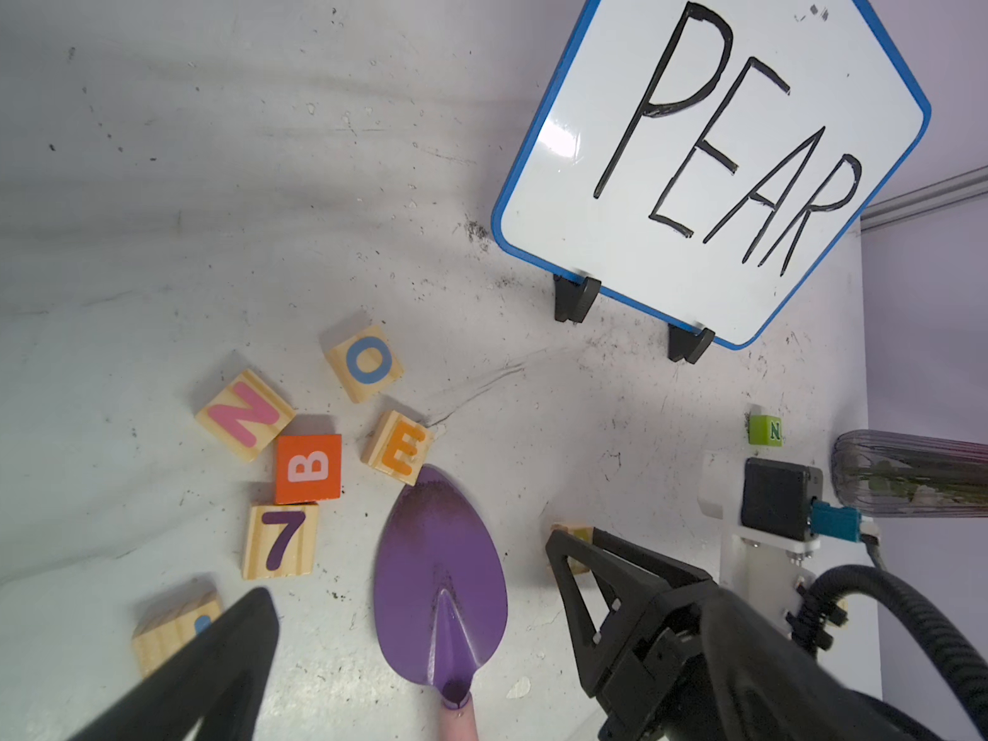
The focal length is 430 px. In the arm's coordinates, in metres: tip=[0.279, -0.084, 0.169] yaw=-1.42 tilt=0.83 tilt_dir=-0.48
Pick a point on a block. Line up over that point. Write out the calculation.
Block: pixel (247, 416)
Going straight down, the gripper lands at: (339, 521)
Gap right in the picture ≈ -0.046 m
Gap up in the picture ≈ 0.048 m
Picture right, in the arm's axes = (cos(yaw), sin(yaw)) = (cos(-1.42), sin(-1.42)) = (0.150, -0.989)
Picture up, in the arm's axes = (-sin(yaw), cos(yaw)) = (0.989, 0.150)
Move = gap right × picture right + gap up × picture up = -0.046 × (0.150, -0.989) + 0.048 × (0.989, 0.150) = (0.041, 0.053) m
New position = tip + move = (0.279, -0.084) + (0.041, 0.053) = (0.320, -0.031) m
Distance to move = √(0.041² + 0.053²) = 0.067 m
Lined up before the move (within 0.02 m)? 0.067 ≥ 0.02, so no
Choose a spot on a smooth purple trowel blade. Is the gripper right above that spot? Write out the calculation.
Smooth purple trowel blade: pixel (440, 578)
Going straight down, the gripper lands at: (339, 521)
Gap right in the picture ≈ 0.049 m
Gap up in the picture ≈ -0.029 m
Picture right, in the arm's axes = (cos(yaw), sin(yaw)) = (cos(-1.42), sin(-1.42)) = (0.150, -0.989)
Picture up, in the arm's axes = (-sin(yaw), cos(yaw)) = (0.989, 0.150)
Move = gap right × picture right + gap up × picture up = 0.049 × (0.150, -0.989) + (-0.029) × (0.989, 0.150) = (-0.021, -0.053) m
New position = tip + move = (0.279, -0.084) + (-0.021, -0.053) = (0.258, -0.137) m
Distance to move = √((-0.021)² + (-0.053)²) = 0.057 m
Lined up (within 0.02 m)? 0.057 ≥ 0.02, so no
